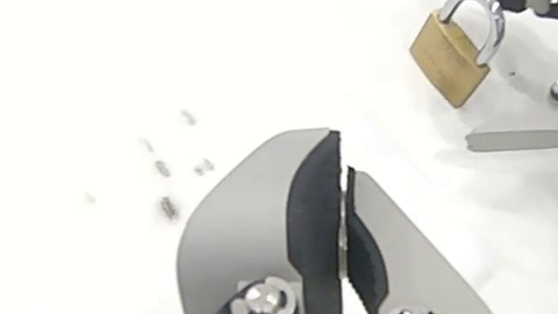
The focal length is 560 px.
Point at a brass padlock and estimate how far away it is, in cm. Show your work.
Location: (443, 50)
Edges: (435, 12), (487, 65)
Size in pixels = √((487 - 435)² + (65 - 12)²) = 74 px
True size ≈ 4.0 cm
Depth = focal length × true size / size in pixels = 560 × 4.0 / 74 = 30.3 cm
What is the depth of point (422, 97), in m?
0.310
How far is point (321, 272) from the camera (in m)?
0.107
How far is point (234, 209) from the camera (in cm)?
10.1
